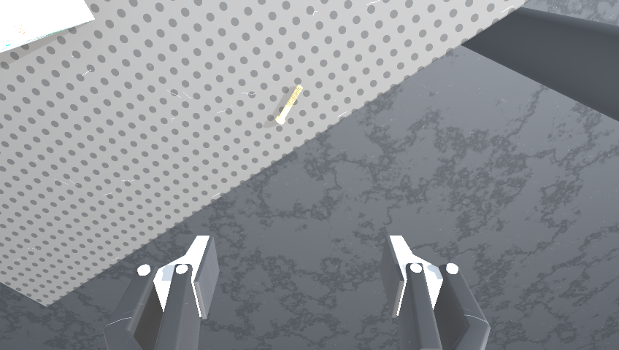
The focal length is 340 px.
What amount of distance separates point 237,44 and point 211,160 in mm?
129

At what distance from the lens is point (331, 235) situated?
1660 mm

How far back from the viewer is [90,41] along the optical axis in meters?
0.30

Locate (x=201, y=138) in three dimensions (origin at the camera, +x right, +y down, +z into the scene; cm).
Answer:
(-11.4, -3.8, 35.7)

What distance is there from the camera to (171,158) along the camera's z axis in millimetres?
367

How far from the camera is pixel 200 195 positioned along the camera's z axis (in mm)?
396

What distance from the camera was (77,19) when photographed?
0.27m

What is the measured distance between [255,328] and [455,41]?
2069mm

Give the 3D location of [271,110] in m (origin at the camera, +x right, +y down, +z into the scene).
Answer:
(-0.038, -0.066, 0.344)

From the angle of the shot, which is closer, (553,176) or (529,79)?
(529,79)

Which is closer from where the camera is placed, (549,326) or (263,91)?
(263,91)

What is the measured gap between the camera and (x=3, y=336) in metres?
1.95

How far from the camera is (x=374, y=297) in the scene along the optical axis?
1.94m

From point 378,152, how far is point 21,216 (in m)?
1.21

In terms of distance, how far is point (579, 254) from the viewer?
183.1cm

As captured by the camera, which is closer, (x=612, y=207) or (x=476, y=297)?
(x=612, y=207)

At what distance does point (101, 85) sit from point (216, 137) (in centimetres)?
11.5
